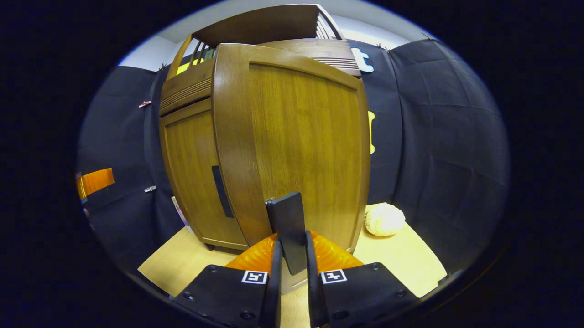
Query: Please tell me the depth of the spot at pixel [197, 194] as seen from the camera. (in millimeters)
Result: ~335 mm.
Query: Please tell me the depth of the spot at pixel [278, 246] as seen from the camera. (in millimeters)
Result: ~109 mm.
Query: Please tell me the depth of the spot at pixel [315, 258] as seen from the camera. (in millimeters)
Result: ~86 mm.
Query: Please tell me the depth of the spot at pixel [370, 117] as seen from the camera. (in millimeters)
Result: ~768 mm.
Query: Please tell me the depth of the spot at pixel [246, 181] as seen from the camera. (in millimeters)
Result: ~118 mm.
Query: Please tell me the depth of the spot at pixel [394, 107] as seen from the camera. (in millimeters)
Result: ~753 mm.
